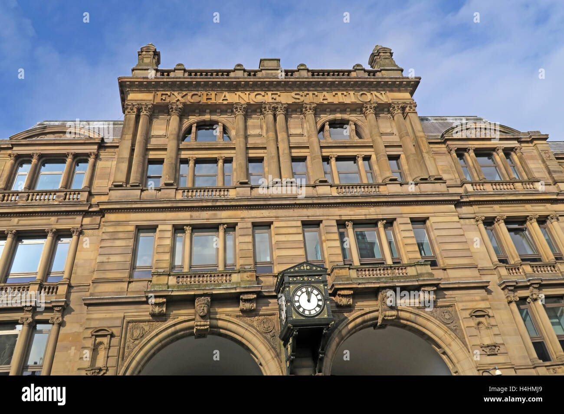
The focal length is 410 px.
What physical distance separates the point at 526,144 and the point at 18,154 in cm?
3188

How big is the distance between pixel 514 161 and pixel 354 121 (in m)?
10.8

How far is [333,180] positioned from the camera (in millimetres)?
24781

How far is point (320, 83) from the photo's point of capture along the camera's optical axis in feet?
91.7

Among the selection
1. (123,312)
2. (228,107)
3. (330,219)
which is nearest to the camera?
(123,312)

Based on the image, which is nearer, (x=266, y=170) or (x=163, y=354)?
(x=163, y=354)

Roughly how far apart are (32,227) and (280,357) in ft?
47.3

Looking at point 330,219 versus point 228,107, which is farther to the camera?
point 228,107

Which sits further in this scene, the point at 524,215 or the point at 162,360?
the point at 524,215

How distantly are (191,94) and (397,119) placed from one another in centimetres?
1365

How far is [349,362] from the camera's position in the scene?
76.3 ft

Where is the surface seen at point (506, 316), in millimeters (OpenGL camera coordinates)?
(10983, -5390, -20250)

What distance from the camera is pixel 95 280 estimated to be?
1938cm

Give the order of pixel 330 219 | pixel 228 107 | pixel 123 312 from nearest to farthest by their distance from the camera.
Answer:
1. pixel 123 312
2. pixel 330 219
3. pixel 228 107

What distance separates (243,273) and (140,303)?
16.0ft

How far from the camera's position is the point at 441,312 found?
19797 millimetres

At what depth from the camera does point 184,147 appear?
25.2 meters

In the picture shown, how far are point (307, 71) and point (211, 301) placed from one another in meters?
17.4

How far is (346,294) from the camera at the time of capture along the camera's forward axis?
19.2 metres

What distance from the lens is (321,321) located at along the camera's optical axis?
1627 cm

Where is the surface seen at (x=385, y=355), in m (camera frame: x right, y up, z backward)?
(5.65, -8.08, -22.45)

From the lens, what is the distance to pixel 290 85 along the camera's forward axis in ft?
91.2

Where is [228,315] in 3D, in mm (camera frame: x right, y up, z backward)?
(-2420, -4929, -18812)
